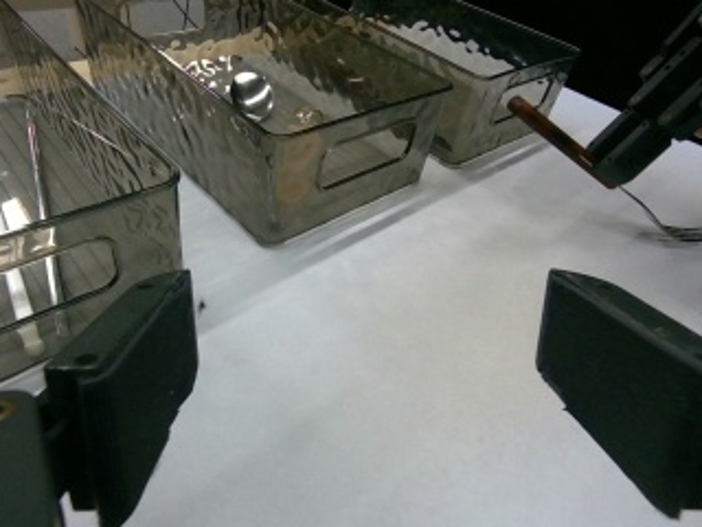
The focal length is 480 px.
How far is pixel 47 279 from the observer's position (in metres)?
0.238

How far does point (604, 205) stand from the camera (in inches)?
15.41

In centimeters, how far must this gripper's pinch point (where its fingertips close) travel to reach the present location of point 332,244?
18.9

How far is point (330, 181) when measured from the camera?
0.347 metres

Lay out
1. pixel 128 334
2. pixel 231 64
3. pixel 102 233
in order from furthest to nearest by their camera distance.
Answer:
1. pixel 231 64
2. pixel 102 233
3. pixel 128 334

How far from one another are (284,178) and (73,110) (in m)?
0.141

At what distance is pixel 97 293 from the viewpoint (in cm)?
20.4

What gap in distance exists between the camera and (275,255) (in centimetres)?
28.5

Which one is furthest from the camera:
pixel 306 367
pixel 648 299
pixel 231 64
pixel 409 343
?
pixel 231 64

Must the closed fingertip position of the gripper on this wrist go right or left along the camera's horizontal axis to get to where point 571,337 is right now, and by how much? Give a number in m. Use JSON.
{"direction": "right", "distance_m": 0.036}

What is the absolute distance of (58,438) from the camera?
0.060m

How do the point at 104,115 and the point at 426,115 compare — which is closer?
the point at 104,115

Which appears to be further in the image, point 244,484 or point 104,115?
point 104,115

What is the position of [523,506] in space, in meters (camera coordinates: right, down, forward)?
(0.072, 0.102, 0.202)

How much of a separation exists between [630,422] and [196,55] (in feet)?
1.581

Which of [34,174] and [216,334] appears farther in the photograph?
[34,174]

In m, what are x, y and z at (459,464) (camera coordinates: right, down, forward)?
(0.047, 0.088, 0.210)

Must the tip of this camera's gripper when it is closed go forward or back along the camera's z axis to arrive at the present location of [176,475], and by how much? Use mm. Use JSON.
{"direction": "forward", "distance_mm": 71}

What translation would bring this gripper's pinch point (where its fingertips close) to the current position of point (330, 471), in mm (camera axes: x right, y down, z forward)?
(-14, 79, 84)

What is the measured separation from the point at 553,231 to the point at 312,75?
0.784 feet

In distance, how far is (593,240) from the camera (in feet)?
1.157

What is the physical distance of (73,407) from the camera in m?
0.061

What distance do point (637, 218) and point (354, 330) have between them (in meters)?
0.270

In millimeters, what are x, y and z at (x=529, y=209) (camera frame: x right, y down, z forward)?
(136, -41, 368)

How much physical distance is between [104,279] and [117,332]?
0.200m

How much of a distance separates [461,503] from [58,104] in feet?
1.070

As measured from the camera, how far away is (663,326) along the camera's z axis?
0.076 metres
